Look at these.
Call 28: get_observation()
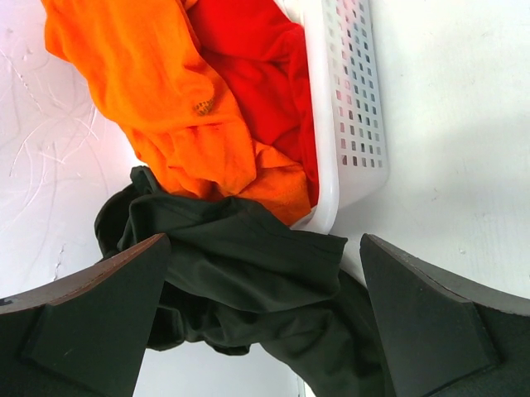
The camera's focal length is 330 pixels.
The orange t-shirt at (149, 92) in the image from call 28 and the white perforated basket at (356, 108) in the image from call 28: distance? That's roughly 137 mm.
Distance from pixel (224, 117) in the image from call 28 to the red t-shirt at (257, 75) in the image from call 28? That's roughly 34 mm.
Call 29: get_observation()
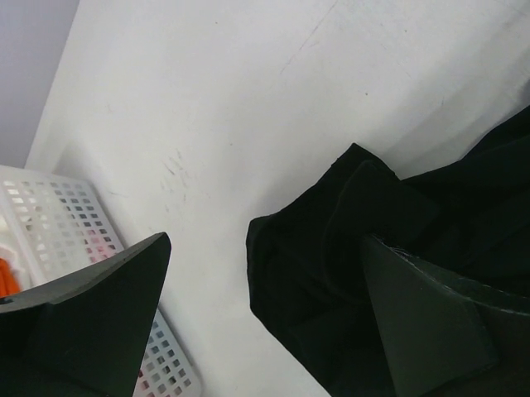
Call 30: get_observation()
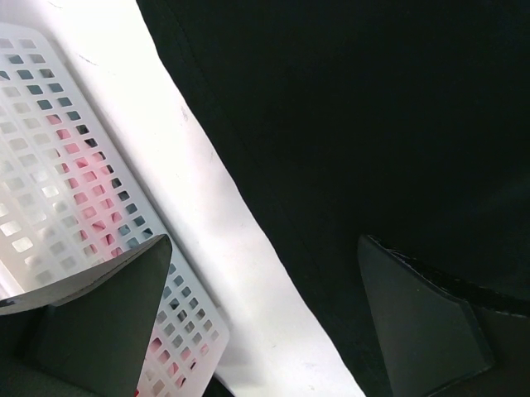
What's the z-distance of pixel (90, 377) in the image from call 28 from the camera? It's 85 mm away.
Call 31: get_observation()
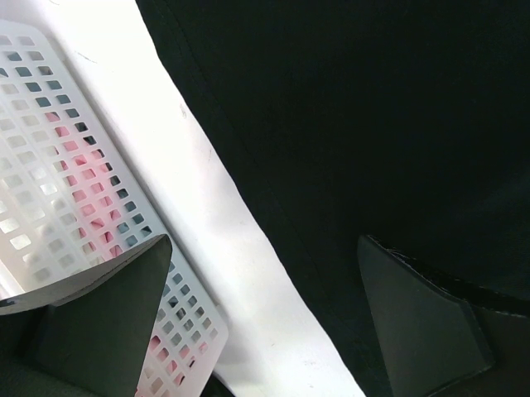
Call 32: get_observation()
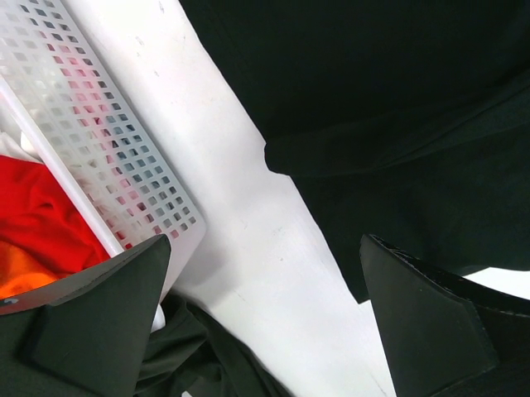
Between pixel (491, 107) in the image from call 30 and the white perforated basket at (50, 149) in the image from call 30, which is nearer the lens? Pixel (491, 107) in the image from call 30 is the nearer one.
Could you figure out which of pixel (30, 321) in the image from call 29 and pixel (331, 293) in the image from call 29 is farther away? pixel (331, 293) in the image from call 29
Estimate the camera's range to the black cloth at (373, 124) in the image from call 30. It's 122 mm away.
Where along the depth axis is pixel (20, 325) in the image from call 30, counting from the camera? It's roughly 60 mm from the lens.
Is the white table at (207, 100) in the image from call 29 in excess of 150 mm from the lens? yes
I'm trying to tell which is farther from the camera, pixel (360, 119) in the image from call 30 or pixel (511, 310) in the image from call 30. It's pixel (360, 119) in the image from call 30.
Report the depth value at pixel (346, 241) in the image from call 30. Its depth is about 154 mm.
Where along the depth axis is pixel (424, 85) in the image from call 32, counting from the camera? The camera is 167 mm from pixel (424, 85) in the image from call 32.
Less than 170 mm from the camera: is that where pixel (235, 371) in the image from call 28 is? no
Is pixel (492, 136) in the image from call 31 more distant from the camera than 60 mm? yes
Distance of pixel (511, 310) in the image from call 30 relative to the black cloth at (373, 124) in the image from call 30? Approximately 78 mm.
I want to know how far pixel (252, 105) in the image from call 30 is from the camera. 148 mm or so.
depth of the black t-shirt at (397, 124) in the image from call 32 Its depth is about 178 mm.
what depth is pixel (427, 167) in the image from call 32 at Roughly 183 mm.
